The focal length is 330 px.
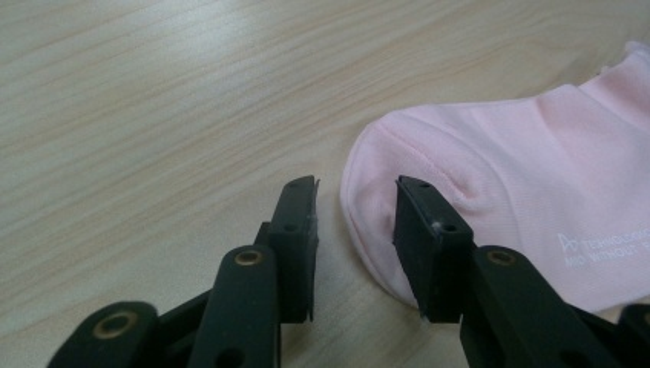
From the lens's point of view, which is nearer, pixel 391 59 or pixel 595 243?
pixel 595 243

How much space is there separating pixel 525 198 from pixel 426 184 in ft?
0.133

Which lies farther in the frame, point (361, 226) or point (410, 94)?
point (410, 94)

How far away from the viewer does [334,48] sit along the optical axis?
0.151 metres

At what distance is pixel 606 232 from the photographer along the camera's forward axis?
0.108m

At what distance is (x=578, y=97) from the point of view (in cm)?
13.5

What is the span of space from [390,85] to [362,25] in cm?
3.8

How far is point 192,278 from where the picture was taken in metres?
0.102

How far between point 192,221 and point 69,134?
0.194ft

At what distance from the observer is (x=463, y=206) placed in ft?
0.329

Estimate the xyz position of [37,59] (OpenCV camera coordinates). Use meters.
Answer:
(-0.116, -0.051, 0.134)

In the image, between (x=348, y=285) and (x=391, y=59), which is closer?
(x=348, y=285)

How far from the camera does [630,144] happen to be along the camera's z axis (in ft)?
0.420

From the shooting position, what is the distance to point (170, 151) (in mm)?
121

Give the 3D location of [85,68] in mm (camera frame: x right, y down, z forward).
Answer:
(-97, -47, 134)

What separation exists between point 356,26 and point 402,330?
0.134 metres

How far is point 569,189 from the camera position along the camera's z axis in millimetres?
115

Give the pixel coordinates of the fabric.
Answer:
(537, 192)
